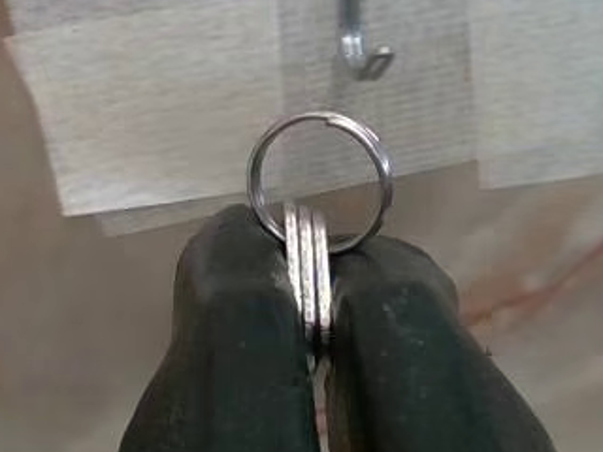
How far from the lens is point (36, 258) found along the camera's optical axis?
0.383 ft

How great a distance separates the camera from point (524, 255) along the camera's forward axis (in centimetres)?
14.1

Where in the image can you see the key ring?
(319,183)

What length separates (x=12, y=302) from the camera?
0.120 m

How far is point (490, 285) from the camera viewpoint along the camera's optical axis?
0.472 ft

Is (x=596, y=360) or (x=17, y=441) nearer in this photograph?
(x=17, y=441)

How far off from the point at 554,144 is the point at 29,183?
0.278 feet

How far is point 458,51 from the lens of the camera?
113 millimetres

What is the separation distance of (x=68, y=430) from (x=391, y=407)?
3.62 inches

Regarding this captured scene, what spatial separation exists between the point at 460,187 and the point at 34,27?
0.072 meters

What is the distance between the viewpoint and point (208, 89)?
10.7 centimetres

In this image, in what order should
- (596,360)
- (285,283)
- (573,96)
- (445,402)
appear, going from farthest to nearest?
(596,360) > (573,96) > (285,283) > (445,402)

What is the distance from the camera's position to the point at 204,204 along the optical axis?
118 millimetres

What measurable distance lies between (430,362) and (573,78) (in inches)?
2.75

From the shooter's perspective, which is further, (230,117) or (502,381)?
(230,117)

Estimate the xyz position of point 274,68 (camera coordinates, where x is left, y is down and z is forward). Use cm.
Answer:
(0.4, -2.3, 10.8)

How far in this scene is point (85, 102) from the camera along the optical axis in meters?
0.104

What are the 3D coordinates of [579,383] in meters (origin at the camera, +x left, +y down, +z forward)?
(-0.060, 0.034, 0.168)
